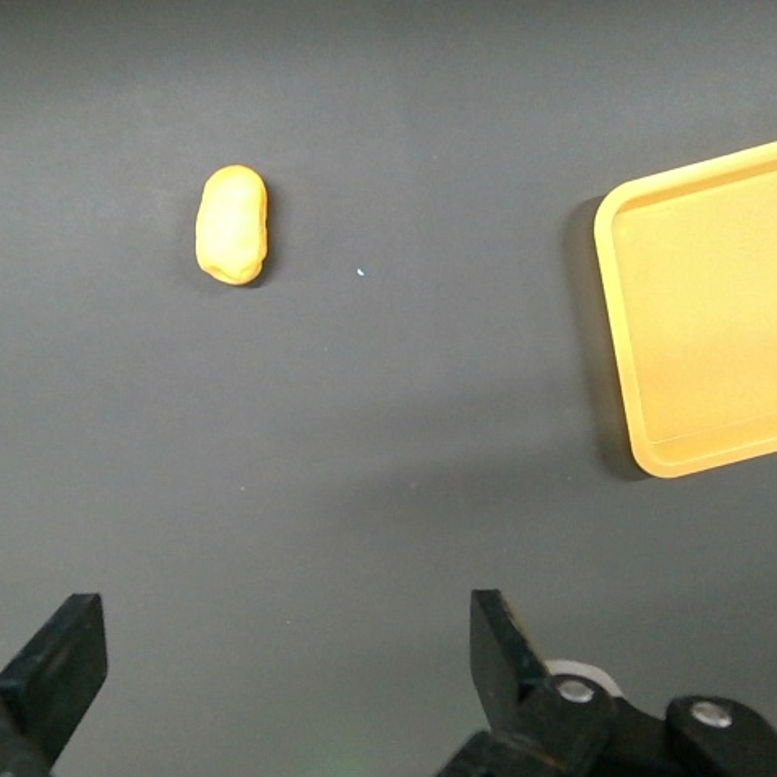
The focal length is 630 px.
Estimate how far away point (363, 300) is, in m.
0.556
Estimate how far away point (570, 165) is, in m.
0.535
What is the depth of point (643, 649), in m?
0.625
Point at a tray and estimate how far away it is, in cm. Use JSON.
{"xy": [717, 250], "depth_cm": 54.7}
